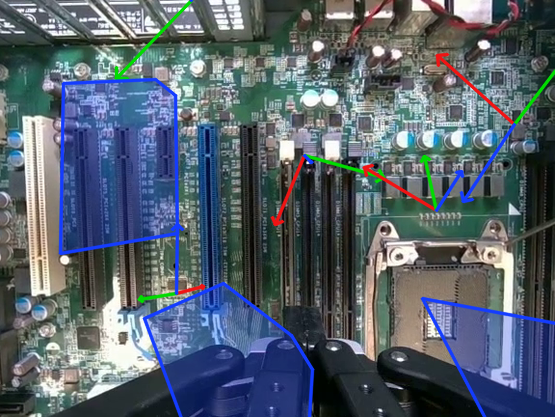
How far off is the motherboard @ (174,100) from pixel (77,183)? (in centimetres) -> about 6 cm
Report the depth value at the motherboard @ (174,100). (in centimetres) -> about 19 cm
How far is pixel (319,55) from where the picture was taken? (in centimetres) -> about 19 cm
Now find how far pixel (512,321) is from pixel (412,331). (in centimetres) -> about 5 cm
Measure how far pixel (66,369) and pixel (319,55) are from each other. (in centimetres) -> about 21 cm
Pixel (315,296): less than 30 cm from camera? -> yes
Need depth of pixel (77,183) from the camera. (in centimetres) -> about 19 cm
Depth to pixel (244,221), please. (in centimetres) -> about 19 cm
